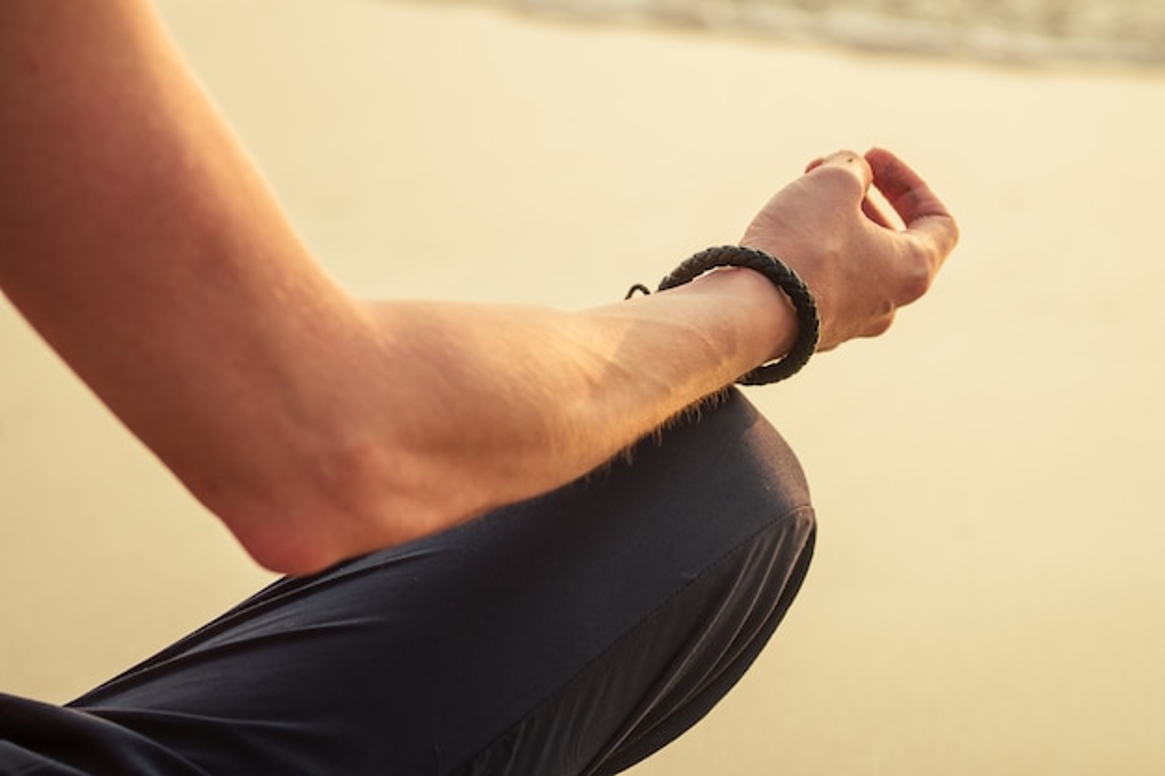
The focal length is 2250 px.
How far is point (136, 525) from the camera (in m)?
1.485
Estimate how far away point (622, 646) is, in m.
0.957
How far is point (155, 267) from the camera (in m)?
0.788
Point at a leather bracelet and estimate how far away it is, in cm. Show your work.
Pixel: (776, 280)
Endpoints: (706, 250), (812, 354)
Apparent span = √((812 − 706)² + (354 − 250)²) = 148 px
Physical span ≈ 6.8 cm
Depth = focal length × physical span ÷ apparent span = 2250 × 6.8 ÷ 148 = 103.4 cm
